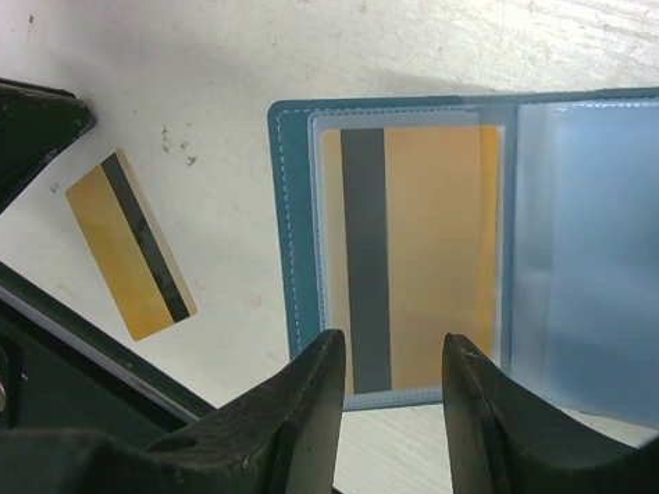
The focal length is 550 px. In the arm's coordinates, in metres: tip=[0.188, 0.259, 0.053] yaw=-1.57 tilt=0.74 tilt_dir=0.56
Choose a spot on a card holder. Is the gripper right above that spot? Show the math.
Card holder: at (540, 224)
Where the gripper would land: (426, 318)
Error right in the picture ≈ 0.028 m
Error up in the picture ≈ 0.028 m
Picture right, in the arm's axes = (cos(yaw), sin(yaw)) = (cos(-1.57), sin(-1.57)) = (0.001, -1.000)
Picture up, in the arm's axes = (-sin(yaw), cos(yaw)) = (1.000, 0.001)
Move = error right × picture right + error up × picture up = 0.028 × (0.001, -1.000) + 0.028 × (1.000, 0.001) = (0.028, -0.028) m
Goal = tip + move = (0.188, 0.259) + (0.028, -0.028) = (0.216, 0.231) m
Distance to move = √(0.028² + (-0.028)²) = 0.040 m
Lined up (within 0.02 m)? 0.040 ≥ 0.02, so no
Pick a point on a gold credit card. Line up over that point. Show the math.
Gold credit card: at (107, 201)
Where the gripper would land: (426, 318)
Error right in the picture ≈ -0.184 m
Error up in the picture ≈ 0.021 m
Picture right, in the arm's axes = (cos(yaw), sin(yaw)) = (cos(-1.57), sin(-1.57)) = (0.001, -1.000)
Picture up, in the arm's axes = (-sin(yaw), cos(yaw)) = (1.000, 0.001)
Move = error right × picture right + error up × picture up = -0.184 × (0.001, -1.000) + 0.021 × (1.000, 0.001) = (0.021, 0.184) m
Goal = tip + move = (0.188, 0.259) + (0.021, 0.184) = (0.209, 0.443) m
Distance to move = √(0.021² + 0.184²) = 0.185 m
Lined up before the move (within 0.02 m)? 0.185 ≥ 0.02, so no
